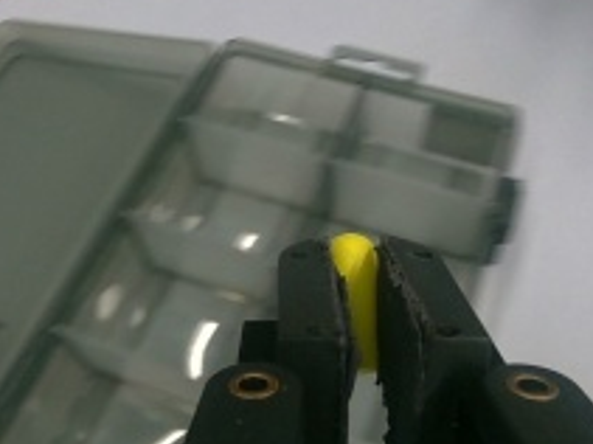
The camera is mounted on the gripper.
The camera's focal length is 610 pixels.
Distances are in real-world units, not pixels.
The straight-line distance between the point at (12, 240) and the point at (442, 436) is 9 in.
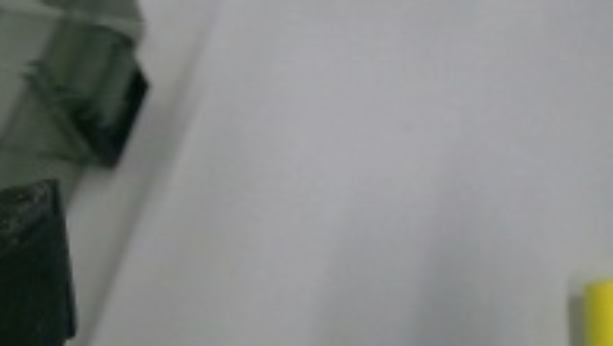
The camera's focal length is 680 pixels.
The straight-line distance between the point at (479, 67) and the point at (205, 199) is 4 in.
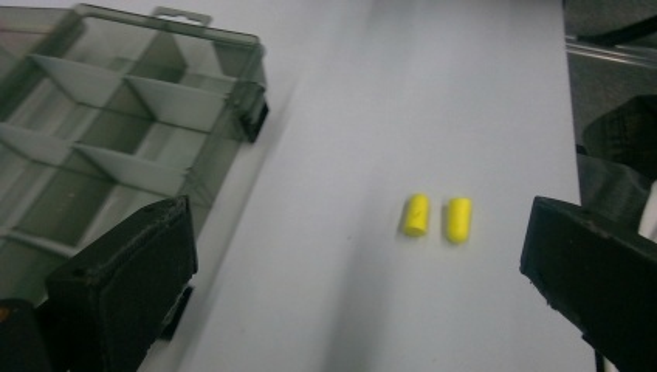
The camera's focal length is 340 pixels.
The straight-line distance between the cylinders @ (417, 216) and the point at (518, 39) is 7 in.
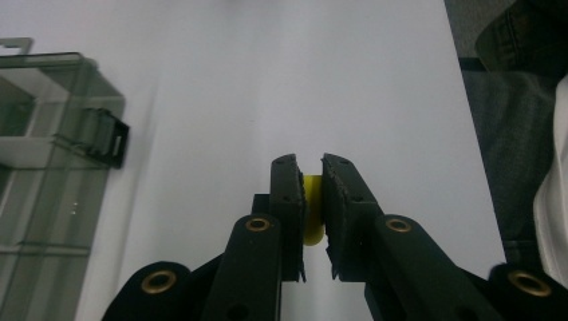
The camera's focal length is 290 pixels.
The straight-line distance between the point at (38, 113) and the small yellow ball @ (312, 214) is 8 in.
